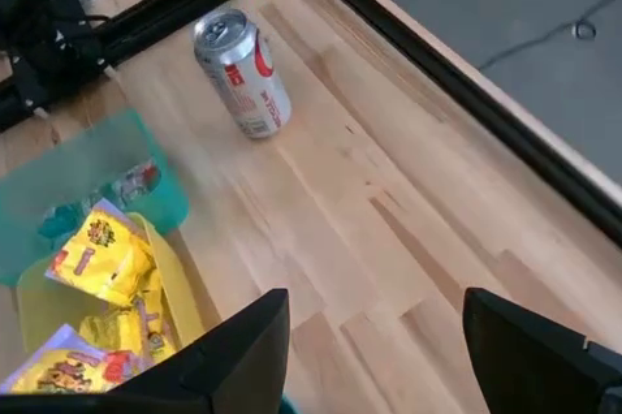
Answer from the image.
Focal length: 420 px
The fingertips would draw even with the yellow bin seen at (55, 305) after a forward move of 9.4 inches.
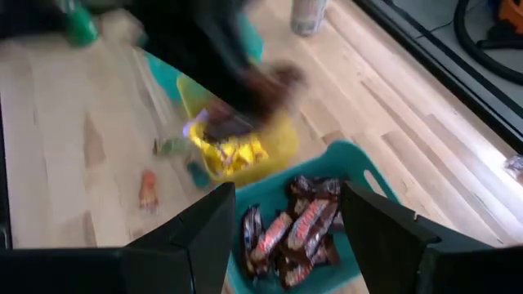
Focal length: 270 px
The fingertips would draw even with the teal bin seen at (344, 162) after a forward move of 9.3 inches.
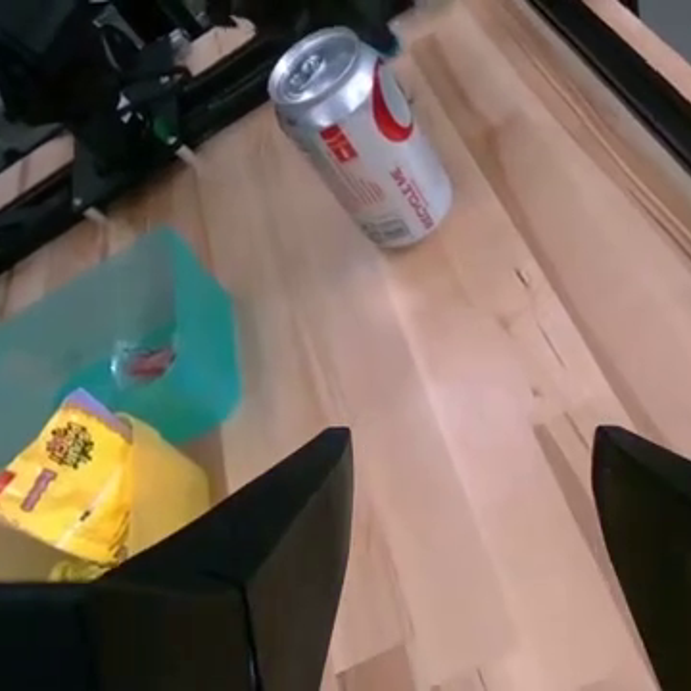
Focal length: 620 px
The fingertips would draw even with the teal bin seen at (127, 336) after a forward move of 13.6 inches.
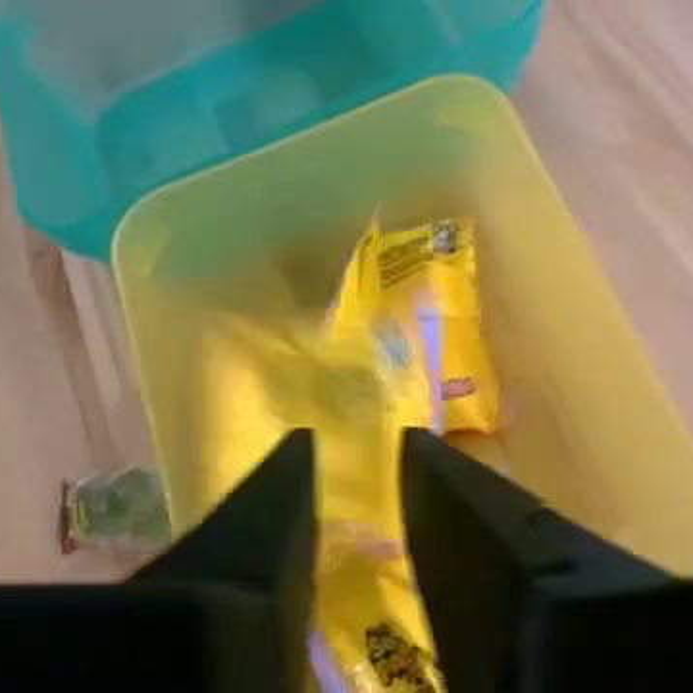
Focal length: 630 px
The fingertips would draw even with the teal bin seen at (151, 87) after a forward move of 9.0 inches.
